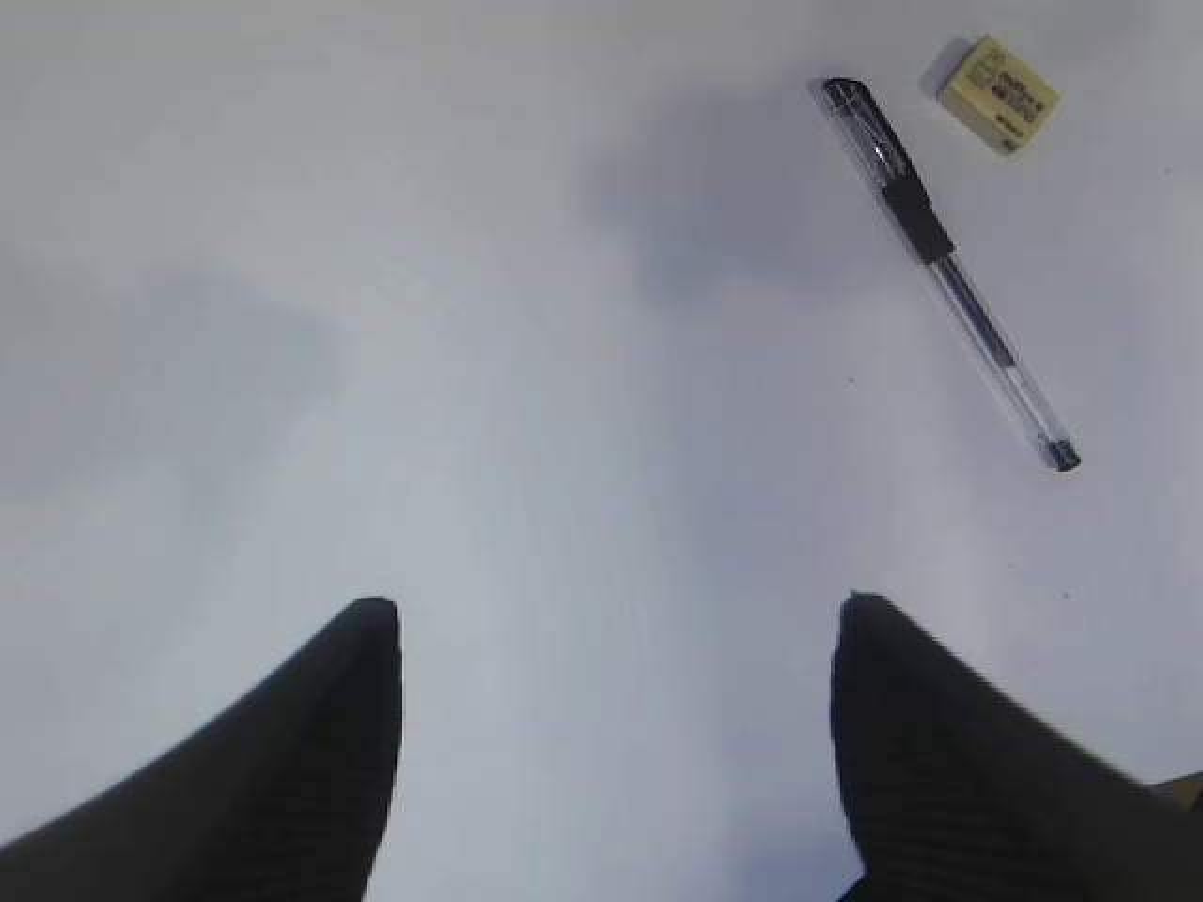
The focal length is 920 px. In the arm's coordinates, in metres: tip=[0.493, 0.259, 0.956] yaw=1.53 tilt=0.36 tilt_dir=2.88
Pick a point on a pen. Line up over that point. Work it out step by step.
Pen: pixel (874, 145)
Spot straight below the gripper: (564, 508)
Offset right in the picture: about 0.100 m
Offset up in the picture: about 0.119 m
Picture right, in the arm's axes = (cos(yaw), sin(yaw)) = (cos(1.53), sin(1.53)) = (0.041, 0.999)
Picture up, in the arm's axes = (-sin(yaw), cos(yaw)) = (-0.999, 0.041)
Move = offset right * picture right + offset up * picture up = 0.100 * (0.041, 0.999) + 0.119 * (-0.999, 0.041) = (-0.115, 0.105) m
New position = tip + move = (0.493, 0.259) + (-0.115, 0.105) = (0.378, 0.364) m
Distance to move = sqrt((-0.115)^2 + 0.105^2) = 0.156 m
Lined up to begin with (within 0.02 m)? 0.156 >= 0.02, so no
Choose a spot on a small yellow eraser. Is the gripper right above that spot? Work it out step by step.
Small yellow eraser: pixel (997, 94)
Spot straight below the gripper: (564, 508)
Offset right in the picture: about 0.138 m
Offset up in the picture: about 0.135 m
Picture right, in the arm's axes = (cos(yaw), sin(yaw)) = (cos(1.53), sin(1.53)) = (0.041, 0.999)
Picture up, in the arm's axes = (-sin(yaw), cos(yaw)) = (-0.999, 0.041)
Move = offset right * picture right + offset up * picture up = 0.138 * (0.041, 0.999) + 0.135 * (-0.999, 0.041) = (-0.129, 0.143) m
New position = tip + move = (0.493, 0.259) + (-0.129, 0.143) = (0.364, 0.402) m
Distance to move = sqrt((-0.129)^2 + 0.143^2) = 0.193 m
Lined up (within 0.02 m)? 0.193 >= 0.02, so no
